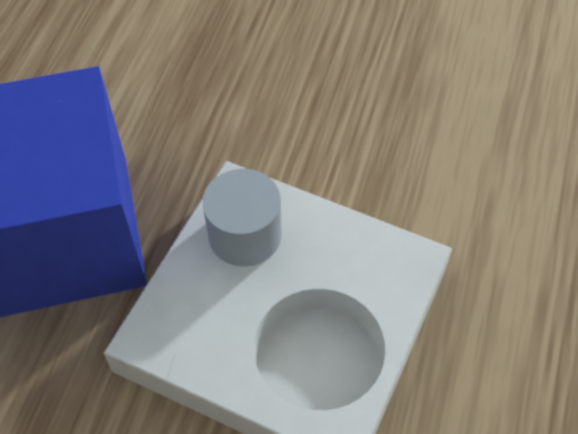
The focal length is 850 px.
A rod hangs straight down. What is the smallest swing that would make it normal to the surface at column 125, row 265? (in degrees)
90°.
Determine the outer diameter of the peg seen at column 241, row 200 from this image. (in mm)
26 mm.
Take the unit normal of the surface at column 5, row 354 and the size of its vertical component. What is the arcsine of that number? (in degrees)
90°.
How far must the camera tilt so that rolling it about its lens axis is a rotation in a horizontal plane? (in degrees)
33°.
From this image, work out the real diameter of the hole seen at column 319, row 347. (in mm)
43 mm.
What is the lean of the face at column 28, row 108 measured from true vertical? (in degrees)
90°.
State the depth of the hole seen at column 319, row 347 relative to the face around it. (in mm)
15 mm.
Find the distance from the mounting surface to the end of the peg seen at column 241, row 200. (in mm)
22 mm.
